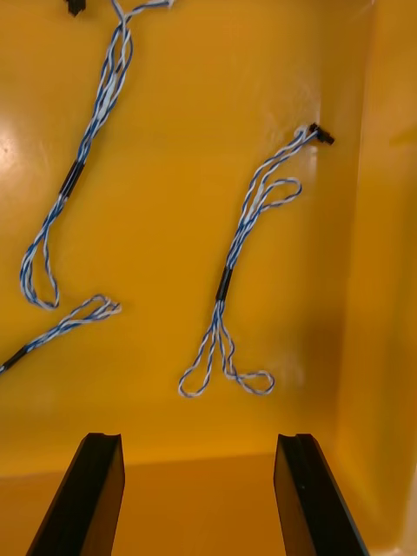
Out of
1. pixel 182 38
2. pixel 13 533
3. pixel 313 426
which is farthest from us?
pixel 313 426

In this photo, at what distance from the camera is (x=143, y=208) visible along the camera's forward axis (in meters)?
0.182

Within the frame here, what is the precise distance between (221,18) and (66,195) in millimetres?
113

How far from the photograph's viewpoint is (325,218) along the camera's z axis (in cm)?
19.3

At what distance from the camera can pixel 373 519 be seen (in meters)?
0.186

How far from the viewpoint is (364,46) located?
0.563 feet

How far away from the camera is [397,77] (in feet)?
0.520

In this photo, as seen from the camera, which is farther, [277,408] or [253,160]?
[277,408]

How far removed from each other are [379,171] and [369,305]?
72mm

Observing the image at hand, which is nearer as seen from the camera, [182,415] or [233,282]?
[233,282]

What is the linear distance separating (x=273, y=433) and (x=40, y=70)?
248mm

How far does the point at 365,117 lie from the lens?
18.0cm

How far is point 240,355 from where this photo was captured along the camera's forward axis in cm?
21.1

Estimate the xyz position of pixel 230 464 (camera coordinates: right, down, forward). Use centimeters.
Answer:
(2.0, 12.4, 22.6)

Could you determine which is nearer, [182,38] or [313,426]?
[182,38]

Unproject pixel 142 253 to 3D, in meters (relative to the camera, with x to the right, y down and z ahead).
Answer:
(-0.032, -0.013, 0.188)

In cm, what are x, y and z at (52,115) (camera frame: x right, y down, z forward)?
(-7.3, -7.9, 16.6)

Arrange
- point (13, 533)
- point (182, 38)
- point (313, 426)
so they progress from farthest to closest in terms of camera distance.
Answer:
point (313, 426)
point (13, 533)
point (182, 38)

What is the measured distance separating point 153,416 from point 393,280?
161 mm

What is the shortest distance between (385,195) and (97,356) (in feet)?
0.593

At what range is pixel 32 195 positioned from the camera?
0.175 metres

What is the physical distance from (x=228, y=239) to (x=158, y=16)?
112 millimetres

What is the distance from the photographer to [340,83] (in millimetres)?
175
